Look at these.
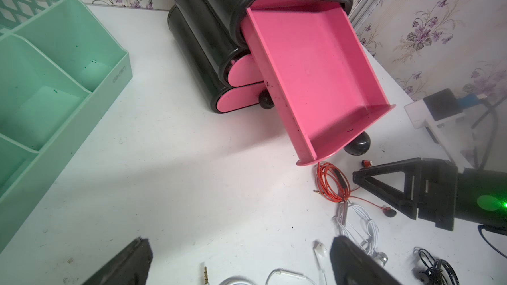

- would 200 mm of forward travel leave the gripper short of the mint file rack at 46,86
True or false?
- False.
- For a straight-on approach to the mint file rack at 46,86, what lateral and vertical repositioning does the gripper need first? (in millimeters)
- 232 mm to the left, 36 mm up.
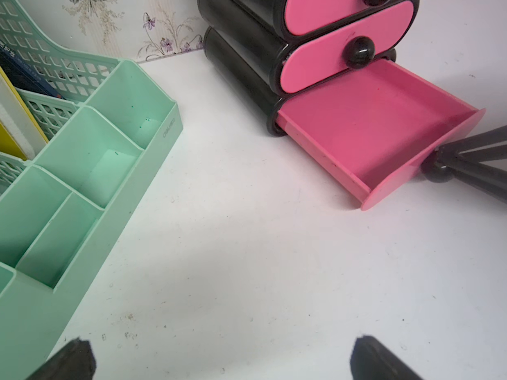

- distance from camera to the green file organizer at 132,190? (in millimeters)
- 310 mm.
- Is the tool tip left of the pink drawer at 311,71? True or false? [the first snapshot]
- True.
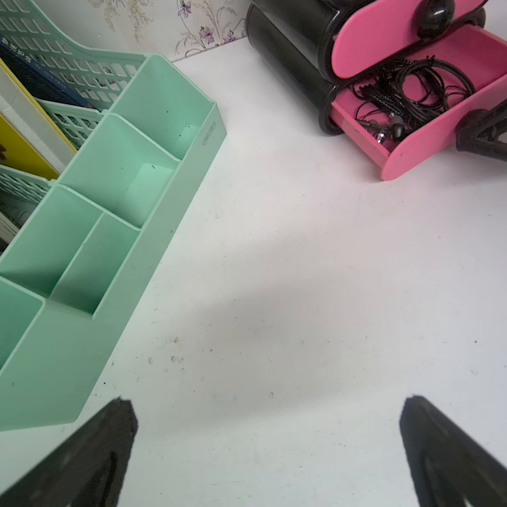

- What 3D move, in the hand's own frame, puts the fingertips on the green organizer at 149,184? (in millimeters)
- 128 mm to the left, 8 mm up, 243 mm forward.
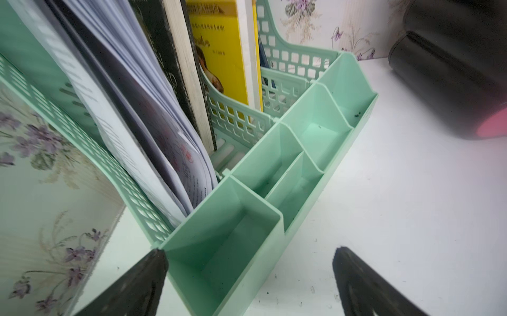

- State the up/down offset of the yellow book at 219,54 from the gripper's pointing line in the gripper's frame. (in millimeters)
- 95 mm up.
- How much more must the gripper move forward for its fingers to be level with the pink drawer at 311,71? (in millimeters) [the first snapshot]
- 193 mm.
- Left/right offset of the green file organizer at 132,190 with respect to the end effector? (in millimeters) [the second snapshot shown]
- 101 mm to the left.
